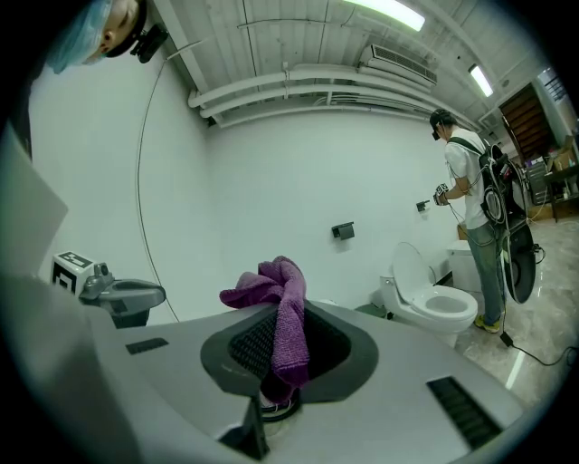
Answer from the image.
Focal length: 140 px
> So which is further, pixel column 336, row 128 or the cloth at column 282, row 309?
pixel column 336, row 128
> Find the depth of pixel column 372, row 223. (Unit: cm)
~122.6 cm
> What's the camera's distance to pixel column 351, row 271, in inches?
~46.3 in
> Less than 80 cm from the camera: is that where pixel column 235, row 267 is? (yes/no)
no
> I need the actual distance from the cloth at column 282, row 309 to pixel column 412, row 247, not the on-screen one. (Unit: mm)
~1281 mm
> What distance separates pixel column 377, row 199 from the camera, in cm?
~125.2 cm
